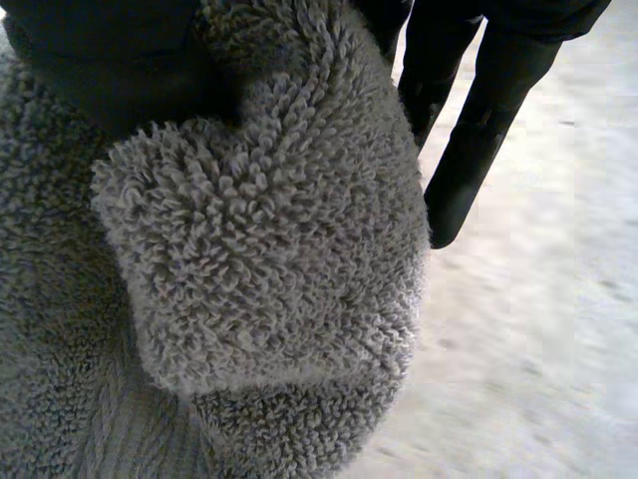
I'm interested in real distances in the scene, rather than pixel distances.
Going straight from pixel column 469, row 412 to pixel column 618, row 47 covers 84 cm.
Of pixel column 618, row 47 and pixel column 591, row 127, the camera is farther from pixel column 618, row 47.
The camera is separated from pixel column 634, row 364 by 51 cm.
